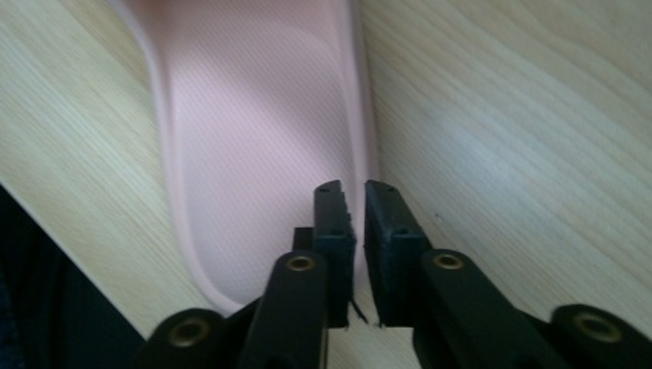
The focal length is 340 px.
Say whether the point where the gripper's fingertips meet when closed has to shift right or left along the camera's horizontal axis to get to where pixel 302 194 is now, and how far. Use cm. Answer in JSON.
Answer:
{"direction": "left", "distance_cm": 1.9}

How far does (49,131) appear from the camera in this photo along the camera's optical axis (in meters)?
0.164

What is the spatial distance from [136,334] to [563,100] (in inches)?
9.24

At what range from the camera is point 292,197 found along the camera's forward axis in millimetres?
153

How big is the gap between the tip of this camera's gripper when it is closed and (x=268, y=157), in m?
0.061

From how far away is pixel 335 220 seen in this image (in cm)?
8.9

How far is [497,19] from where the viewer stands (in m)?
0.164

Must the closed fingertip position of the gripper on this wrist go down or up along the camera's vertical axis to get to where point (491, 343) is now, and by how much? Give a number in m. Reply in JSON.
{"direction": "down", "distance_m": 0.018}

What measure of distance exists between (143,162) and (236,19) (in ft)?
0.274

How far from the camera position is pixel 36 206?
160mm

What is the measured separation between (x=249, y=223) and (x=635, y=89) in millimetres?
194

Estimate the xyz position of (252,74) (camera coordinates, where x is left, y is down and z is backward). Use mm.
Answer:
(35, -53, -161)

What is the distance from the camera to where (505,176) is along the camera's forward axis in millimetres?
156

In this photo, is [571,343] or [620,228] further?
[620,228]

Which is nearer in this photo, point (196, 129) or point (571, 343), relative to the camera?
point (571, 343)

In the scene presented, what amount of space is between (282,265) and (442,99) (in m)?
0.124

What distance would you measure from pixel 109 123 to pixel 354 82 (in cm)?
12.1

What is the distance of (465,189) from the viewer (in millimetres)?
156

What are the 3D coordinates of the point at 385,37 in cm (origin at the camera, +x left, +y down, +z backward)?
(-3.0, -7.3, -16.5)

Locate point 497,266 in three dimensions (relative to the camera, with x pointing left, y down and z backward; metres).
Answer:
(-0.079, 0.038, -0.152)

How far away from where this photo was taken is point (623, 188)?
154 millimetres

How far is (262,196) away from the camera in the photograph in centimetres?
15.6

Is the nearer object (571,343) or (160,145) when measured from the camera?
(571,343)

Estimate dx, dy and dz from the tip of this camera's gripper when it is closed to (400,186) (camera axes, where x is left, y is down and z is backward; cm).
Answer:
(-2.7, -0.5, -4.5)

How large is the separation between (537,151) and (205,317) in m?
0.160
